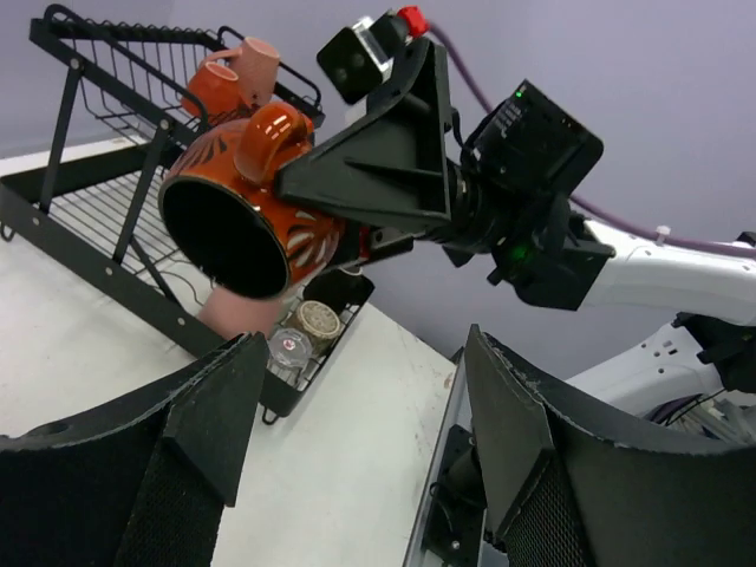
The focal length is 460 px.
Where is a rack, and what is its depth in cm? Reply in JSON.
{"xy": [88, 209], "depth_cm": 60.0}
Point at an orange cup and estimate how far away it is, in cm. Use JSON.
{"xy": [214, 83], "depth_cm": 52.5}
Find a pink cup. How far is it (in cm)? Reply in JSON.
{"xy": [255, 59], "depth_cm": 56.1}
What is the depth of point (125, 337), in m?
0.508
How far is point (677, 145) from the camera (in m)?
0.630
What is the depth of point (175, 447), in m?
0.084
